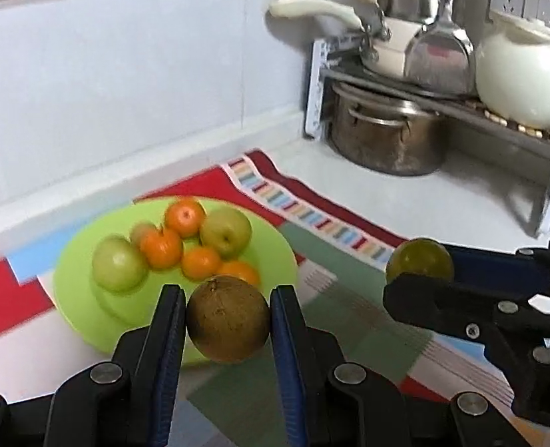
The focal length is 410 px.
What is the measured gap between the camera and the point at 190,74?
45.7 cm

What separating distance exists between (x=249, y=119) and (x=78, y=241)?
306 mm

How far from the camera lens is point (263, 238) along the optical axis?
0.410m

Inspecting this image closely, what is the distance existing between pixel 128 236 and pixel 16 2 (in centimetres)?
26.1

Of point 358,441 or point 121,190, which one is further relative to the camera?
point 121,190

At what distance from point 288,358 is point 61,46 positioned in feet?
1.184

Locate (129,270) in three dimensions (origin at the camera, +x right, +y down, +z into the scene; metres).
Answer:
(-0.121, 0.040, 0.326)

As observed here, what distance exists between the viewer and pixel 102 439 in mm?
64

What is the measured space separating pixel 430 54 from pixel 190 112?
0.322 meters

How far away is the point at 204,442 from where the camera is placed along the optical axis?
0.246 m

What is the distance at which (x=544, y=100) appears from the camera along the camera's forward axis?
40.3cm

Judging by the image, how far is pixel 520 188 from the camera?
59.2 centimetres

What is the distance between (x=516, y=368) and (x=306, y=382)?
0.061 metres

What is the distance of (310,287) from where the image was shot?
382mm

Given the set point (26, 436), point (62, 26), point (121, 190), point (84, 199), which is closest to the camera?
point (26, 436)

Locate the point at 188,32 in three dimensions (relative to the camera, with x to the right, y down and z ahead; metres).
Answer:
(-0.096, -0.219, 0.424)

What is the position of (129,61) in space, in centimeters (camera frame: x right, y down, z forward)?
(-15.0, -16.9, 38.5)

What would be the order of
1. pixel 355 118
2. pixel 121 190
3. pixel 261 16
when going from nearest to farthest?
pixel 121 190
pixel 261 16
pixel 355 118

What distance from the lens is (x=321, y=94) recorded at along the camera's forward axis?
609mm

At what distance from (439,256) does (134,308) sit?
0.264 metres

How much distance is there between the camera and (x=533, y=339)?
9.9 centimetres

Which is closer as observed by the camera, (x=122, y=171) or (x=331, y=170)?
(x=122, y=171)
